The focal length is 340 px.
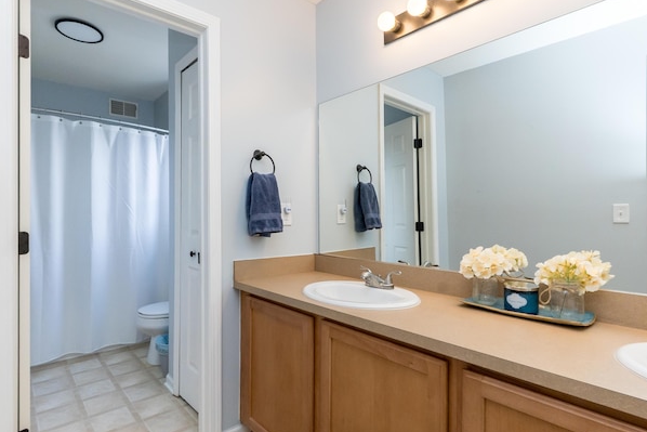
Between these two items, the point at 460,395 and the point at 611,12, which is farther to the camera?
the point at 611,12

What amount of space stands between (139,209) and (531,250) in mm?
3039

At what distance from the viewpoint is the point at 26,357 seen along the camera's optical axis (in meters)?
1.31

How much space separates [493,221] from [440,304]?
42 centimetres

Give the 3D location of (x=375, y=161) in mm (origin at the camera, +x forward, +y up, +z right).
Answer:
(1889, 299, 290)

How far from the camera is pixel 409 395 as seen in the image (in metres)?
1.03

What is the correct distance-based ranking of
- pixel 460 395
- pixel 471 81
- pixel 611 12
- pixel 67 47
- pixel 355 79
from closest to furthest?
1. pixel 460 395
2. pixel 611 12
3. pixel 471 81
4. pixel 355 79
5. pixel 67 47

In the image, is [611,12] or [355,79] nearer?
[611,12]

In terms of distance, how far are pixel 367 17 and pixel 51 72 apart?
296 cm

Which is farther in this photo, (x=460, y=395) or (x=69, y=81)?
(x=69, y=81)

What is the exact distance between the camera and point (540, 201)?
1292 millimetres

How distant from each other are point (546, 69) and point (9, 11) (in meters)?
1.95

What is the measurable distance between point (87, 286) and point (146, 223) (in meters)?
0.67

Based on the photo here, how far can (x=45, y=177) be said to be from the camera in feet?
8.80

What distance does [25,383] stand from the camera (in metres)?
1.30

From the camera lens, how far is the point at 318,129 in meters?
2.11

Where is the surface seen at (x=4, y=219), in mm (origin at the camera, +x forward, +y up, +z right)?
(1224, -11, -1128)

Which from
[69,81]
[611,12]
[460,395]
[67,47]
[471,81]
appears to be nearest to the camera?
[460,395]

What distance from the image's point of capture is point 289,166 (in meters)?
1.98

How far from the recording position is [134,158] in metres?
3.07

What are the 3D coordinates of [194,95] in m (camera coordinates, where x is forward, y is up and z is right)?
(2.08, 0.73, -0.78)

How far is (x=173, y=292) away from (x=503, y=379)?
78.2 inches

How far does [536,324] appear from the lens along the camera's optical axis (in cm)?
107
